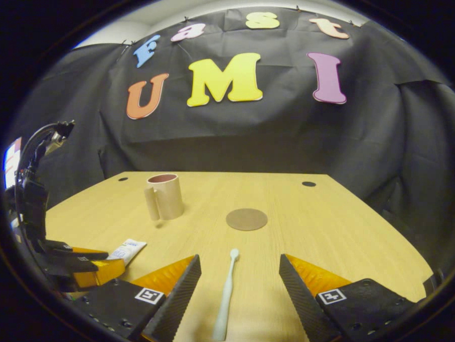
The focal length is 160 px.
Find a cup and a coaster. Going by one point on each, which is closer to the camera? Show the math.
Cup: pixel (165, 196), depth ≈ 31.5 cm
Coaster: pixel (246, 219), depth ≈ 34.7 cm
Compare the depths: 31.5 < 34.7
Closer: cup
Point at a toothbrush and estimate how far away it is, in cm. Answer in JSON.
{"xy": [226, 297], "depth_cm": 15.3}
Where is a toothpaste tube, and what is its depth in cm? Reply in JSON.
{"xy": [129, 248], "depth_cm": 21.5}
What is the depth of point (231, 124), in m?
0.649
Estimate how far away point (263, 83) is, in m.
0.553
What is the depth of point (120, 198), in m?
0.435
